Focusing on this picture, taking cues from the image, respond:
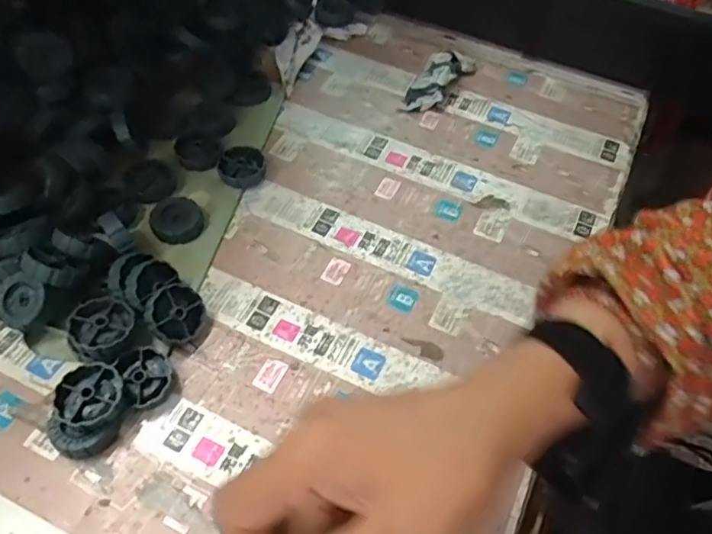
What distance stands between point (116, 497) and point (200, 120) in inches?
12.18

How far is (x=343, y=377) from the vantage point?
0.399 m

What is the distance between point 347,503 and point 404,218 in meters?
0.290

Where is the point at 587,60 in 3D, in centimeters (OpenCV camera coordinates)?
(21.6, -19.3, 54.7)

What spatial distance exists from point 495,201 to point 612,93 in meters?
0.173

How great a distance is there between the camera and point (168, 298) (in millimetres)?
397

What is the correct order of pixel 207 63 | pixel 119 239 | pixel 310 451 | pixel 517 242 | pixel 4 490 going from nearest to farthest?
pixel 310 451, pixel 4 490, pixel 119 239, pixel 517 242, pixel 207 63

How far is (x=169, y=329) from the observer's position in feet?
1.310

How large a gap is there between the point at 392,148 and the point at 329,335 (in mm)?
189

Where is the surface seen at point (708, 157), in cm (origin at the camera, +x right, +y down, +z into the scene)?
(50.6, -15.7, 83.2)

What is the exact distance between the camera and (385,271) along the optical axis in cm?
45.0

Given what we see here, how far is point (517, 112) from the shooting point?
21.15 inches

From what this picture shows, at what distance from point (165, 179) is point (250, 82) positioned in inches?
4.93

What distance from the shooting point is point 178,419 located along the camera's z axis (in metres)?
0.382

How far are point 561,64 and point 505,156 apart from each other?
5.11 inches

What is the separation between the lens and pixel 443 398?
0.249 metres

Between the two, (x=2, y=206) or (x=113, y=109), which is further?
(x=113, y=109)

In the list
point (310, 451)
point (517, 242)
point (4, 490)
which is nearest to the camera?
point (310, 451)

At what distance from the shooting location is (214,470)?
1.192ft

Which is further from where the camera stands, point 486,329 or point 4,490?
point 486,329

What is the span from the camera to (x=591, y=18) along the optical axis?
49.7 cm

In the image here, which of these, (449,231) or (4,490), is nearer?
(4,490)

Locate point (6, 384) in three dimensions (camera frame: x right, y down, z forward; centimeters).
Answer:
(-22.5, 7.6, 39.0)
